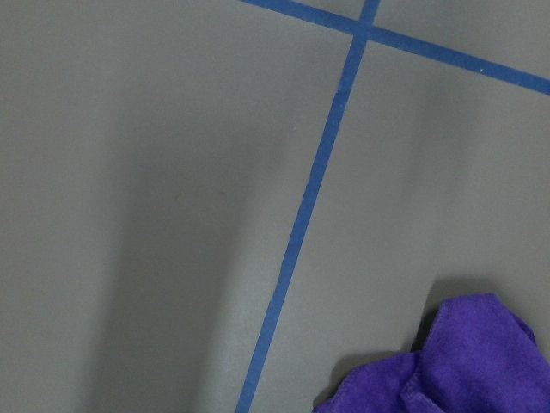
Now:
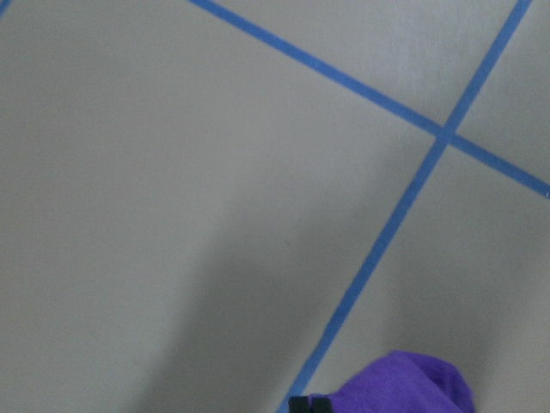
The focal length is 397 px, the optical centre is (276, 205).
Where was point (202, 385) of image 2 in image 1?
[137, 342]
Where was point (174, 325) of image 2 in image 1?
[88, 289]
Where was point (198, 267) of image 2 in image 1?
[95, 220]
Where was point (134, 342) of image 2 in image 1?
[49, 317]
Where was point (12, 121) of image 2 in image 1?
out of view
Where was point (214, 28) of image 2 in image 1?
out of view
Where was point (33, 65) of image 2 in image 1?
out of view
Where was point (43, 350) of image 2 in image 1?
out of view
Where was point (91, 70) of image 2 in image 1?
out of view
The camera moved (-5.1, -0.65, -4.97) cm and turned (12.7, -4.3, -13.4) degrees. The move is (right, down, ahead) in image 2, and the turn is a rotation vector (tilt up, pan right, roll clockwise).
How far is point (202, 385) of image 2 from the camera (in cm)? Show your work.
Match in image 1: (137, 342)
Lens distortion: small
Without the rotation = (137, 342) rotated by (-12.7, 4.3, 13.4) degrees = (117, 407)
Parallax in x = 117 - 202 = -85 px
Pixels from centre = 117 - 276 = -159 px
Depth = (focal length * move right - pixels from centre * move ahead) / parallax = (397 * (-5.1) - (-159) * (-4.97)) / (-85) = (-2024.7 - 790.23) / (-85) = -2814.93 / (-85) = 33.1 cm
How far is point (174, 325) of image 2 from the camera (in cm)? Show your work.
Match in image 1: (88, 289)
Lens distortion: small
Without the rotation = (88, 289) rotated by (-12.7, 4.3, 13.4) degrees = (88, 336)
Parallax in x = 88 - 174 = -86 px
Pixels from centre = 88 - 276 = -188 px
Depth = (focal length * move right - pixels from centre * move ahead) / parallax = (397 * (-5.1) - (-188) * (-4.97)) / (-86) = (-2024.7 - 934.36) / (-86) = -2959.06 / (-86) = 34.4 cm
